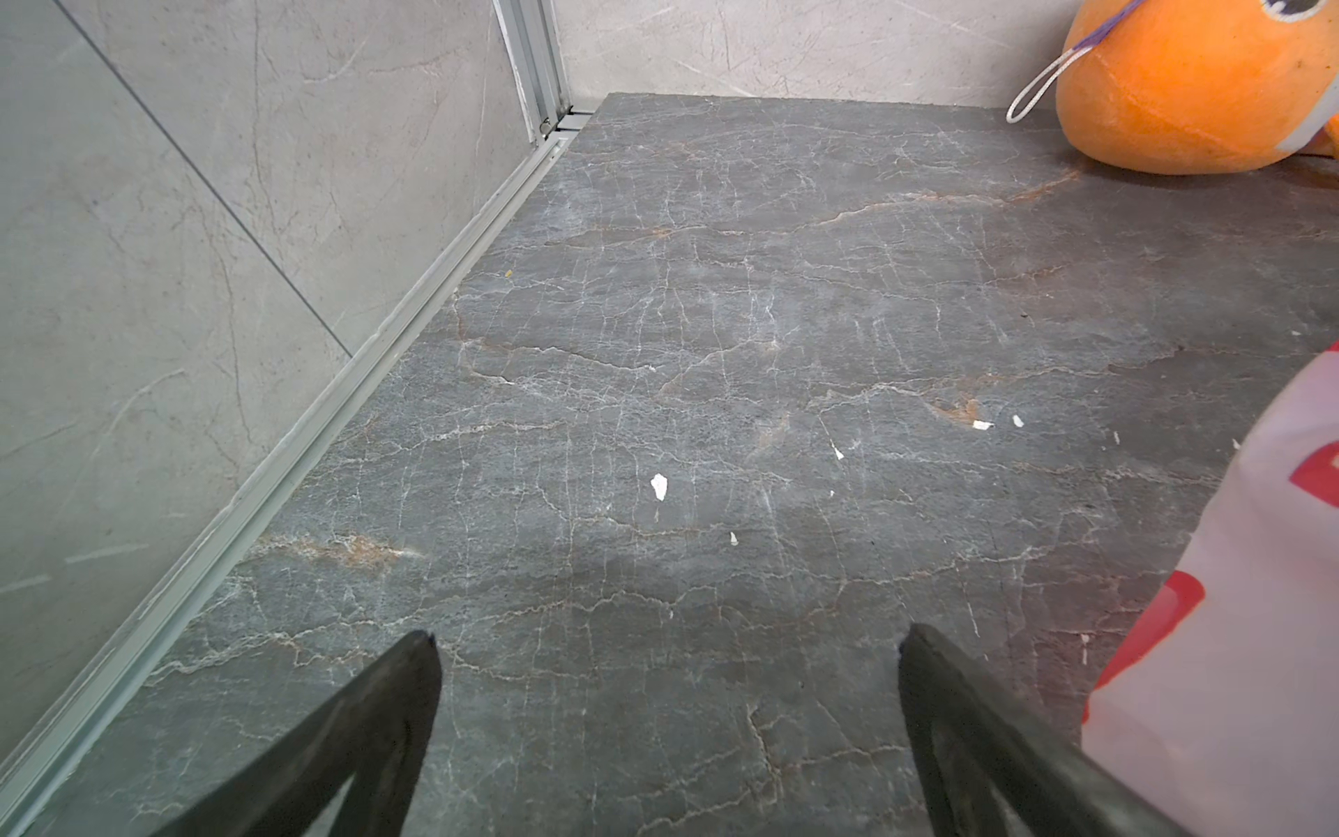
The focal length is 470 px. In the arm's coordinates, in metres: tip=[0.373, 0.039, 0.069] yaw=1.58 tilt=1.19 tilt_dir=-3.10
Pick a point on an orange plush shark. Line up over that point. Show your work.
Orange plush shark: pixel (1189, 80)
Where the gripper would land: (682, 719)
Error right in the image ≈ 0.247 m
Error up in the image ≈ 0.224 m
Image right, in the arm's axes = (cos(yaw), sin(yaw)) = (cos(1.58), sin(1.58)) = (-0.009, 1.000)
Image up, in the arm's axes = (-sin(yaw), cos(yaw)) = (-1.000, -0.009)
Move = error right * image right + error up * image up = 0.247 * (-0.009, 1.000) + 0.224 * (-1.000, -0.009) = (-0.226, 0.245) m
New position = tip + move = (0.373, 0.039) + (-0.226, 0.245) = (0.147, 0.284) m
Length of the move = sqrt((-0.226)^2 + 0.245^2) = 0.333 m
Lined up before the move (within 0.02 m)? 0.333 >= 0.02, so no
